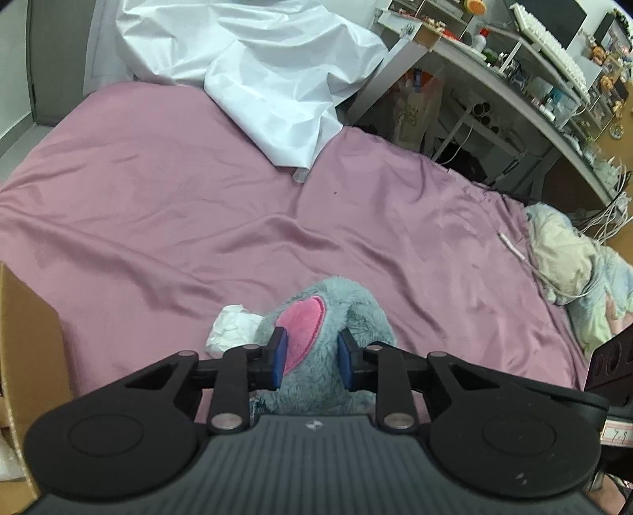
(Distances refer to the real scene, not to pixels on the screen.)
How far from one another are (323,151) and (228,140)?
0.415 ft

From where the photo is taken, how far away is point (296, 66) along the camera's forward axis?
18.92 inches

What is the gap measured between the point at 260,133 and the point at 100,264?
0.249 meters

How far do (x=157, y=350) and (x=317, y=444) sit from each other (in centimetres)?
17.9

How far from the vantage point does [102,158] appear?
26.3 cm

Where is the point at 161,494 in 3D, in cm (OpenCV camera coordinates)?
(-2.7, 4.1, 3.5)

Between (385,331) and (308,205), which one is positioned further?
(308,205)

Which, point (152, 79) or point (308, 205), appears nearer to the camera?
point (308, 205)

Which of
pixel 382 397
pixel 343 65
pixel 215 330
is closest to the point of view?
pixel 382 397

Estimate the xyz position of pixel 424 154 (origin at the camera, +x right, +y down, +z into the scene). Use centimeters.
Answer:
(34.3, -34.0, 82.0)

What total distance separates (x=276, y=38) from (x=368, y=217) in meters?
0.437

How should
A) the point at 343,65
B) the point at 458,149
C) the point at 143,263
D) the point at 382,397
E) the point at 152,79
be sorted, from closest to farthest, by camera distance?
the point at 382,397 → the point at 143,263 → the point at 152,79 → the point at 343,65 → the point at 458,149

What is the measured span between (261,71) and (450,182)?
40.5 centimetres

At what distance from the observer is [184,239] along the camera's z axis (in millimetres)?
246

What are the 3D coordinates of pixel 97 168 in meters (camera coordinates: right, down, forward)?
(-0.244, -0.108, 0.253)

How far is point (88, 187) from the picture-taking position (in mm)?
238

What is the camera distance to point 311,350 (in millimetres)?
128

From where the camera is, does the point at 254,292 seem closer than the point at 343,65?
Yes

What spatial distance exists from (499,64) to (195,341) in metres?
0.916

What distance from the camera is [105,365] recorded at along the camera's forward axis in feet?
0.545

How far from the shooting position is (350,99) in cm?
60.4

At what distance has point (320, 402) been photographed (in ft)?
0.412

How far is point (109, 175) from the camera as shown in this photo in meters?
0.255
